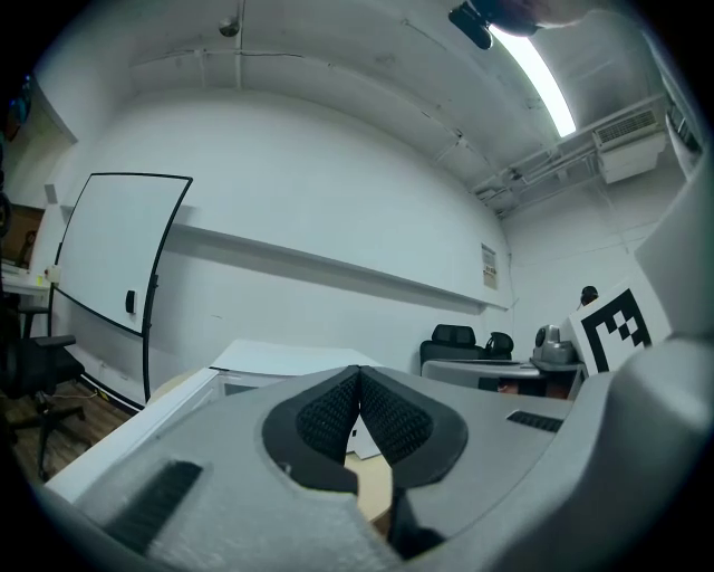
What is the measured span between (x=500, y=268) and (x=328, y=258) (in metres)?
2.440

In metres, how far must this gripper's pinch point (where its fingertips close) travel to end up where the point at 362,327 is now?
1.101

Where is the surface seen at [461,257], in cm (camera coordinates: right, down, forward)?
(107.6, -27.3, 156.9)

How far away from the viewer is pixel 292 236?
949 mm

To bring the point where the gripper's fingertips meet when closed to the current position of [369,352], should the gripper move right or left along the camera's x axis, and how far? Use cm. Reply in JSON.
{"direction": "right", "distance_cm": 8.3}

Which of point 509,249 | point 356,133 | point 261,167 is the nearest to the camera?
point 261,167

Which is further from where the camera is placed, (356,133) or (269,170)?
(356,133)

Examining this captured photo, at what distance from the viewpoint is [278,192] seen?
93.9 cm

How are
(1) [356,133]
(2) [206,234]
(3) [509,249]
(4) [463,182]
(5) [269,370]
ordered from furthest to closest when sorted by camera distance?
1. (3) [509,249]
2. (4) [463,182]
3. (1) [356,133]
4. (2) [206,234]
5. (5) [269,370]

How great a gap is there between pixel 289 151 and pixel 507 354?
225.2 cm

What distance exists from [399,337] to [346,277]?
64.2 cm

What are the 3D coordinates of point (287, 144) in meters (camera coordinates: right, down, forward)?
(-0.523, -1.041, 0.990)

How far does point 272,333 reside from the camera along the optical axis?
958 millimetres

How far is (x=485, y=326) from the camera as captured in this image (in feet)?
5.909

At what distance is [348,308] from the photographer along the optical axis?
1.162 meters

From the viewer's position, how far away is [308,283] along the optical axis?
1.085 metres

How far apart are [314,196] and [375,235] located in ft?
1.645

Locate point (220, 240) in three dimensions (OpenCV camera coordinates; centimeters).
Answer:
(-87.0, -27.5, 87.9)

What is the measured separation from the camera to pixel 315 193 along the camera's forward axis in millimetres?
1033

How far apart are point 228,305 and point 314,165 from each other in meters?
1.112

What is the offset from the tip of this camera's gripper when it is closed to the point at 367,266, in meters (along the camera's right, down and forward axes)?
(0.061, -0.170, 1.006)

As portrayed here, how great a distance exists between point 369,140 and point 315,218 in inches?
41.83

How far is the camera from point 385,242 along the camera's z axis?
1.198 metres

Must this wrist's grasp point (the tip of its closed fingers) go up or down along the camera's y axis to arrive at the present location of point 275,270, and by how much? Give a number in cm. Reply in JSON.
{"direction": "up", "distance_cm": 13.7}

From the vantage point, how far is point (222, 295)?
2.853ft

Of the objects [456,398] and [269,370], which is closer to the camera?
[456,398]

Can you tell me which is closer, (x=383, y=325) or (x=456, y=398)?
(x=456, y=398)
